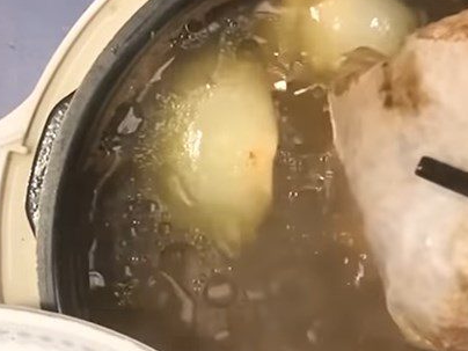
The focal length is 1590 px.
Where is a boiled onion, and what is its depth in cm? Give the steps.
Location: (218, 148)
Edges: (216, 241), (222, 51)
Apparent size = sqrt((222 - 216)^2 + (241 - 51)^2) = 190 px
Actual size: about 6.5 cm
Distance = focal length * actual size / apparent size = 1590 * 6.5 / 190 = 54.4 cm
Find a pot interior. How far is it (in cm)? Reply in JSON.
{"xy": [322, 286], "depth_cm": 55.4}
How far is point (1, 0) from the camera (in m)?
0.629
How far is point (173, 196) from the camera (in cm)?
54.2
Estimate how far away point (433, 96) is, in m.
0.514
